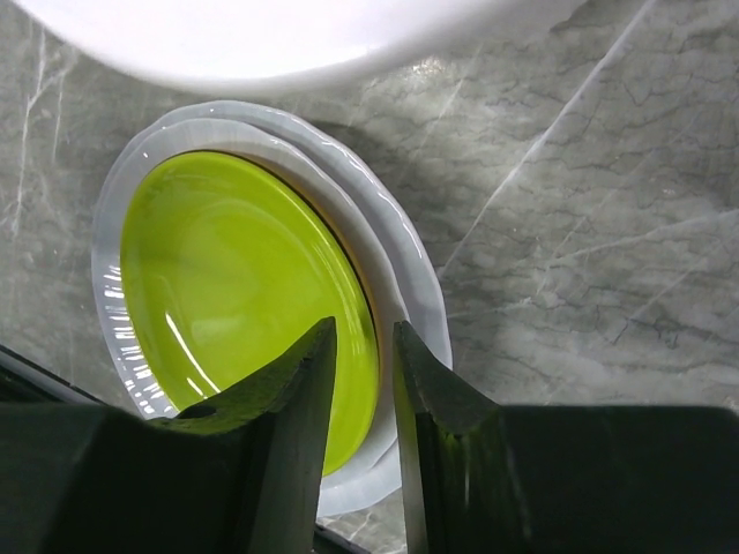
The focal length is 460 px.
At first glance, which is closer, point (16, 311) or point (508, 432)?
point (508, 432)

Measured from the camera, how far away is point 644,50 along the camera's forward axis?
0.519 feet

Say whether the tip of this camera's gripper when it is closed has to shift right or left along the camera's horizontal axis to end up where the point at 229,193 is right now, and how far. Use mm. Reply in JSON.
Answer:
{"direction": "left", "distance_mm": 55}

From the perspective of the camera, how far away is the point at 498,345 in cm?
21.1

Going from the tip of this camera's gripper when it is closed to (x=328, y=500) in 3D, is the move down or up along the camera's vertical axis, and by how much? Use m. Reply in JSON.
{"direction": "down", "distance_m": 0.093}

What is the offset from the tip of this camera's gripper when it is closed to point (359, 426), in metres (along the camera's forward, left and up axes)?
(0.027, 0.002, -0.041)

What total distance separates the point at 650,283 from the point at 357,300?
0.381ft

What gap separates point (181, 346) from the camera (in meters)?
0.236

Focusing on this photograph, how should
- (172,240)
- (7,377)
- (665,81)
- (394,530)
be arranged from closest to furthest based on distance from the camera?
(665,81), (172,240), (394,530), (7,377)

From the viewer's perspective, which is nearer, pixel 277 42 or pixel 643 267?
pixel 643 267

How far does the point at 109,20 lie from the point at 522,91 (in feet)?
0.762

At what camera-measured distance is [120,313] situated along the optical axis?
246 mm

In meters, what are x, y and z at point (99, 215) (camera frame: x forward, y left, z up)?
(0.232, 0.144, 0.031)

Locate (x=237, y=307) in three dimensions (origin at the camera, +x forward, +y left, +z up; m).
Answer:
(0.213, 0.066, -0.015)

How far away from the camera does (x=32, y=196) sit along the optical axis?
326 millimetres

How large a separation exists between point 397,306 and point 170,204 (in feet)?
0.368

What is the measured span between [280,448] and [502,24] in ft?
0.566

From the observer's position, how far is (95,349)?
34.7cm

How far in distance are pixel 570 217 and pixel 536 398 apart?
0.086 m

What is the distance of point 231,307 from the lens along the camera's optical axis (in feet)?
0.705

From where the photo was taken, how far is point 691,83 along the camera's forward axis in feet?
0.511

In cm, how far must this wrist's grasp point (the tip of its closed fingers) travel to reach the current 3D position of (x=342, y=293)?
2.2

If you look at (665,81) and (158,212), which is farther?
(158,212)

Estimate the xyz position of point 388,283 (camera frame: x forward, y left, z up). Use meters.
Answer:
(0.170, -0.004, -0.003)

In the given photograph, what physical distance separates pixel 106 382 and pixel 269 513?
34.9 cm

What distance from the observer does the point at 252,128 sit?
0.177 metres

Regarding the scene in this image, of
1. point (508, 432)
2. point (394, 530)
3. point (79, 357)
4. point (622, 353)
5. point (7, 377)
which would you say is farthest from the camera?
point (7, 377)
